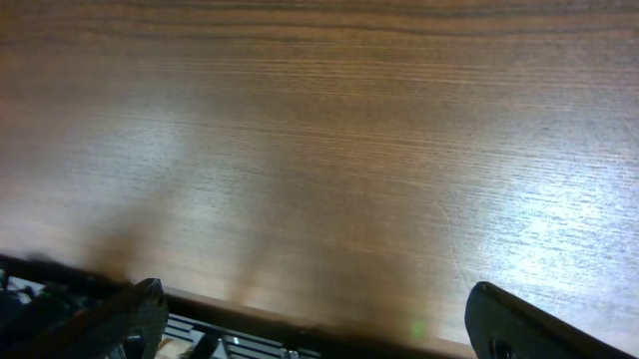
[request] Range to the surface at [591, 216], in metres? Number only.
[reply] 0.219
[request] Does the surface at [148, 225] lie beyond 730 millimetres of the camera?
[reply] No.
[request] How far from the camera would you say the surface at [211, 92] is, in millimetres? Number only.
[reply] 259
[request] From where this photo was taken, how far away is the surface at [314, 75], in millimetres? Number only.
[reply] 227
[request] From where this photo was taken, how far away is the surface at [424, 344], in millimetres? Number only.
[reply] 331
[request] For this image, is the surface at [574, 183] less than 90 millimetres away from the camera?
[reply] No.
